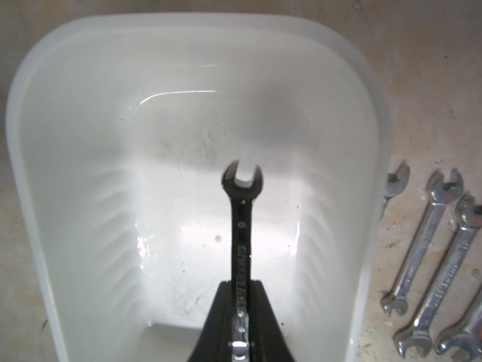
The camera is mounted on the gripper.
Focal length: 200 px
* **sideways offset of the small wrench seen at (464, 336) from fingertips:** Right 8.2 inches.
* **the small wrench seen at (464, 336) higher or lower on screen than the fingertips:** Lower.
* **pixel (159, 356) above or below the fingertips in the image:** Below.
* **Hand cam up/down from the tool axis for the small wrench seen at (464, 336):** Down.
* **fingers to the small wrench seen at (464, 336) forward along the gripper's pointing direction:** 1.6 inches.
